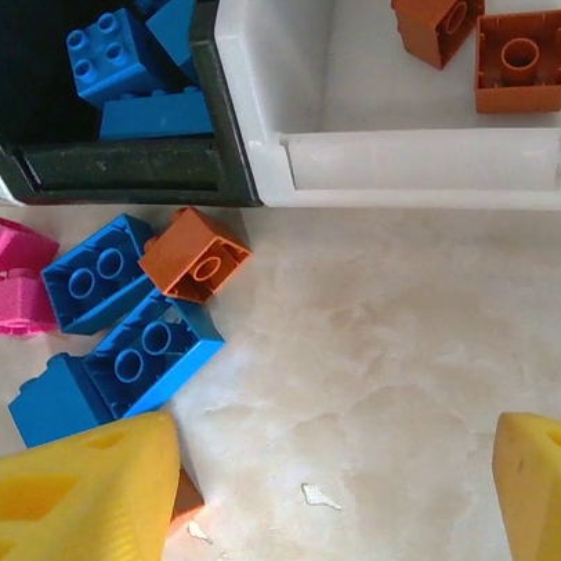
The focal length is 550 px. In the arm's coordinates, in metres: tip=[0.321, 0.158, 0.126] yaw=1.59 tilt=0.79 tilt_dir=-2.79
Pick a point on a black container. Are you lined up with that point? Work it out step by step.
Black container: at (113, 167)
Where the gripper would land if it went straight down: (433, 415)
Gap right in the picture ≈ -0.118 m
Gap up in the picture ≈ 0.096 m
Picture right, in the arm's axes = (cos(yaw), sin(yaw)) = (cos(1.59), sin(1.59)) = (-0.019, 1.000)
Picture up, in the arm's axes = (-sin(yaw), cos(yaw)) = (-1.000, -0.019)
Move = gap right · picture right + gap up · picture up = -0.118 · (-0.019, 1.000) + 0.096 · (-1.000, -0.019) = (-0.094, -0.120) m
New position = tip + move = (0.321, 0.158) + (-0.094, -0.120) = (0.227, 0.038) m
Length of the move = √((-0.094)² + (-0.120)²) = 0.152 m
Lined up (within 0.02 m)? 0.152 ≥ 0.02, so no
